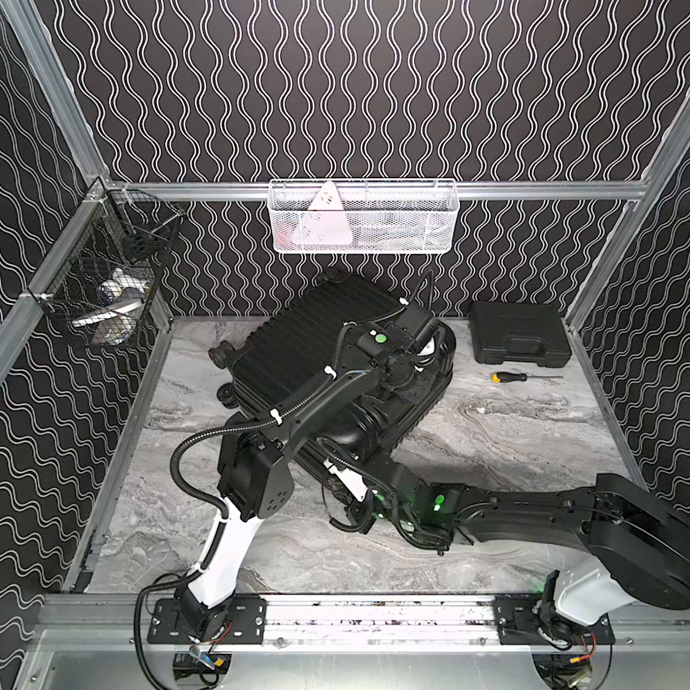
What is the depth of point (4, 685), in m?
0.676
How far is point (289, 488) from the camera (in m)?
0.553
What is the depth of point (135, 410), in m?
1.090
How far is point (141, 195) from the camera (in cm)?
93.2
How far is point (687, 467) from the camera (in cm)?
82.9
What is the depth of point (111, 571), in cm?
81.4
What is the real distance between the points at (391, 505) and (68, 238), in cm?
76.7
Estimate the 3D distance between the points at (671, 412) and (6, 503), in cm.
123.5
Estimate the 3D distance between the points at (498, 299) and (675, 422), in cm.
52.0
